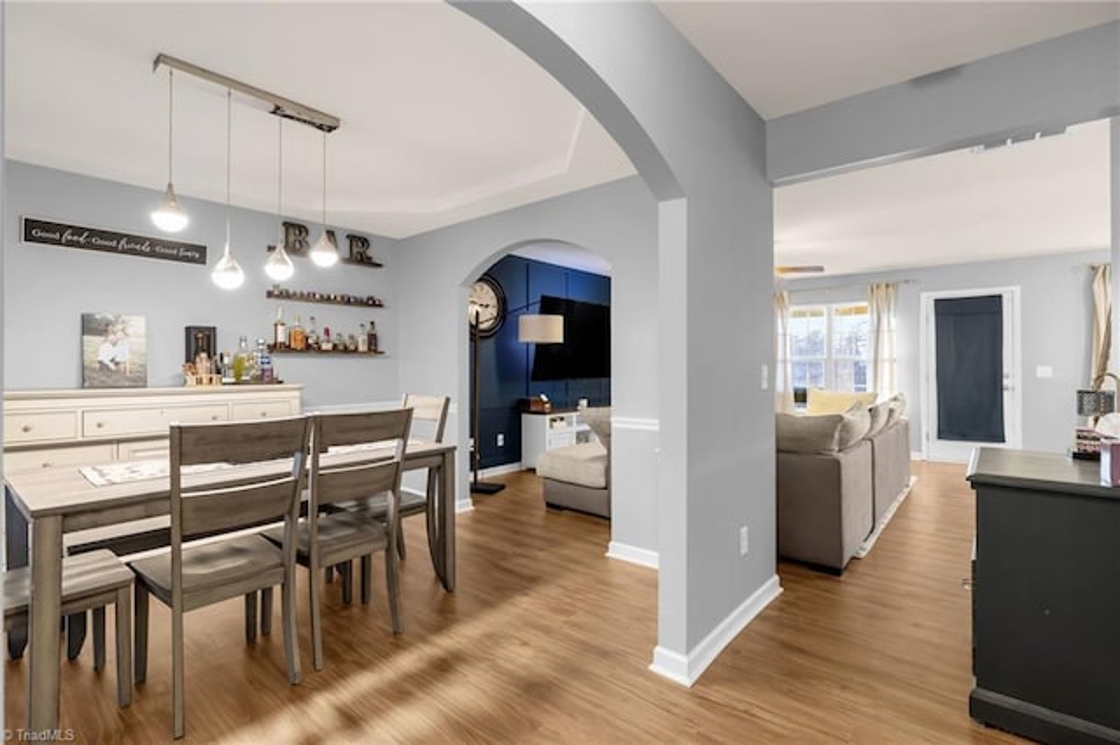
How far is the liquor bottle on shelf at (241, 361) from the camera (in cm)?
431.1
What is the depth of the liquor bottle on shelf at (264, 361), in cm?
445.7
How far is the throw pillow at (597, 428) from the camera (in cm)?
431.6
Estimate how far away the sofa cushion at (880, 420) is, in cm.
409.0
